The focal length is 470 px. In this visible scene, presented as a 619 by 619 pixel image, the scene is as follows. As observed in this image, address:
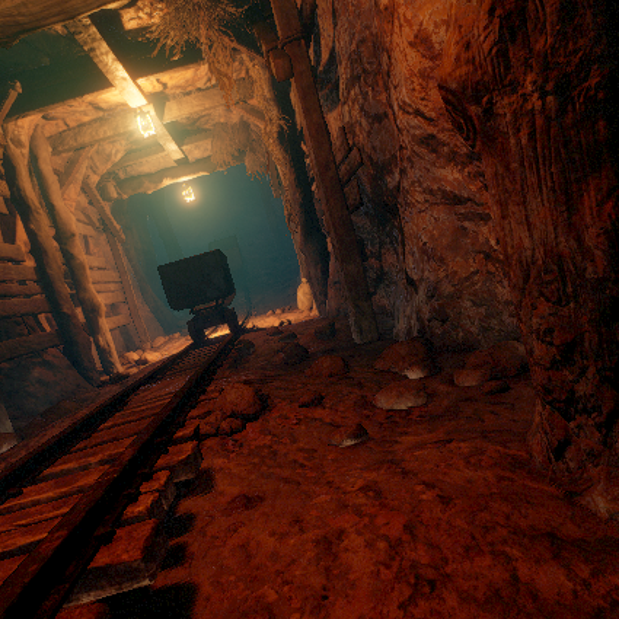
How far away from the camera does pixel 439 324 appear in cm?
366

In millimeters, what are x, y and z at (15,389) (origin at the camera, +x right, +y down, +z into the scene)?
(-4140, 1139, 6211)

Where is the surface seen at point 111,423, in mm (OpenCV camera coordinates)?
(-1401, 810, 3141)

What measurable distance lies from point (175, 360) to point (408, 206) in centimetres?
361

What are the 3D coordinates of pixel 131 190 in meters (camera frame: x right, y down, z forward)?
(-4.18, -2.74, 10.99)

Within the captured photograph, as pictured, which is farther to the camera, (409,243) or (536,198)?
(409,243)

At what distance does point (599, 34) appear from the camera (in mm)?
1142

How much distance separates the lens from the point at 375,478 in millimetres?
1683

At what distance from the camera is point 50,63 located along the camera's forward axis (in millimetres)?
6442

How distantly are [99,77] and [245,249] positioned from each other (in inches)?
524

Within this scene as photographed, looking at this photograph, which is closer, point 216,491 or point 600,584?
point 600,584

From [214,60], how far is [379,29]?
9.83 ft

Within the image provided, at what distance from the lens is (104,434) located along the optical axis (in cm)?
280

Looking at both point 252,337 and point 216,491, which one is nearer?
point 216,491

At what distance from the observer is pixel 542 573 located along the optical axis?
1.06 metres

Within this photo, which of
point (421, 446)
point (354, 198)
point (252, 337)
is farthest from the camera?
point (252, 337)

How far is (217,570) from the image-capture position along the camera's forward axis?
1419 millimetres

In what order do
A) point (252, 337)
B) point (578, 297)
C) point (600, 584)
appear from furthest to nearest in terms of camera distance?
point (252, 337)
point (578, 297)
point (600, 584)

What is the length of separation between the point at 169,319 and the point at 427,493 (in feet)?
45.1

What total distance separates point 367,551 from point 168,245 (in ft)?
56.3

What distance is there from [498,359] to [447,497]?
4.82ft

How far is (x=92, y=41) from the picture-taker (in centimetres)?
557

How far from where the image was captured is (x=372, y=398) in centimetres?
275
